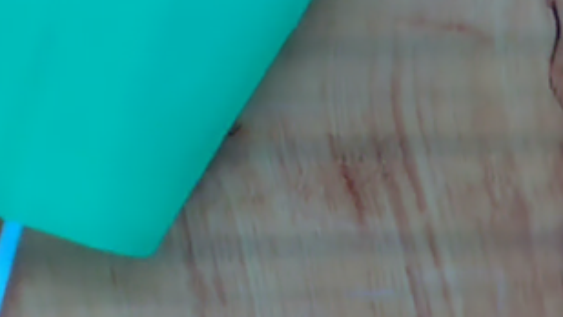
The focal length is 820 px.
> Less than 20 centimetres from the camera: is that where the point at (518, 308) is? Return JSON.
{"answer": false}
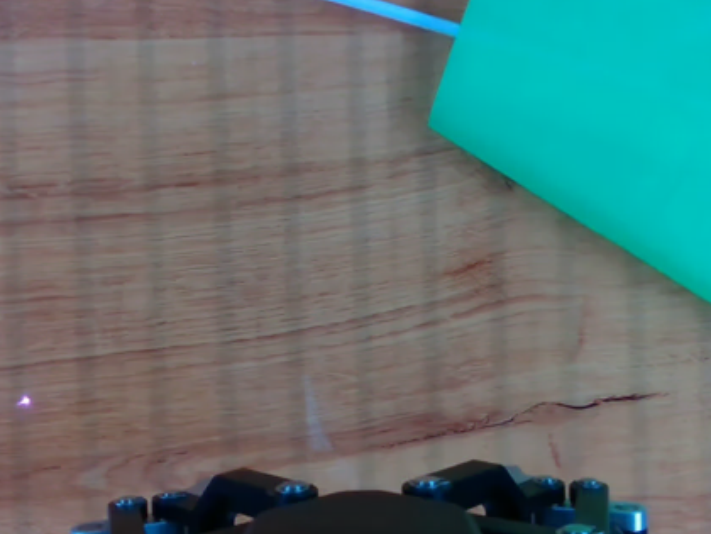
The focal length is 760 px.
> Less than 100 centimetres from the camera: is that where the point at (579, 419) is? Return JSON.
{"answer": true}
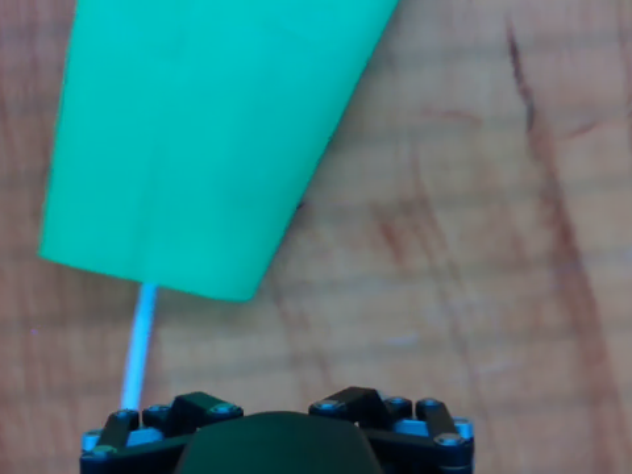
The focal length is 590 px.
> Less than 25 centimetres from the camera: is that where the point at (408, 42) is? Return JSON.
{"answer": false}
